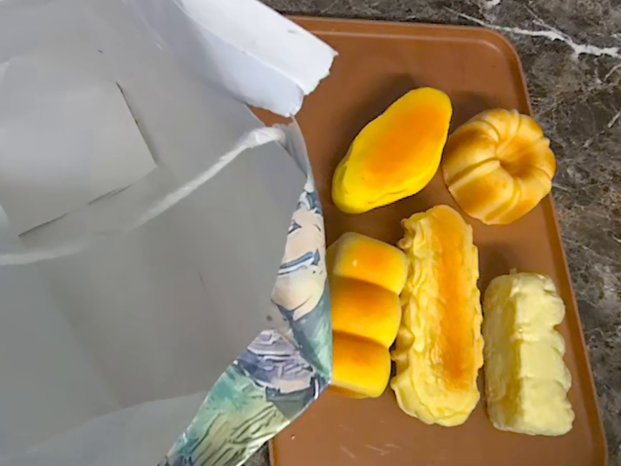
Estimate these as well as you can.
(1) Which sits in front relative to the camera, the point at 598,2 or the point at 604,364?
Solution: The point at 604,364
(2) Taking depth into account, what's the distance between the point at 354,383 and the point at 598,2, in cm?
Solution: Approximately 48.8 cm
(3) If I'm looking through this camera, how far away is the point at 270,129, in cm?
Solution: Approximately 17.6 cm
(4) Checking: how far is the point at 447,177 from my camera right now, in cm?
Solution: Approximately 48.2 cm
